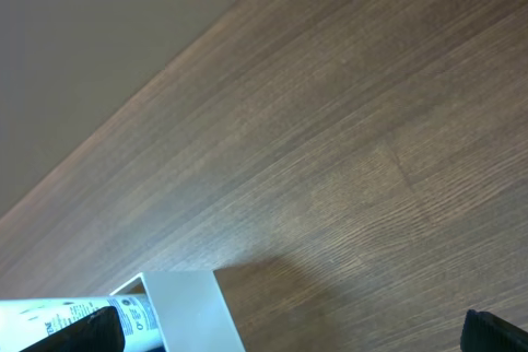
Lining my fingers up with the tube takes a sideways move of 20 cm left.
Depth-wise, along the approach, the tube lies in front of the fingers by 11 cm.
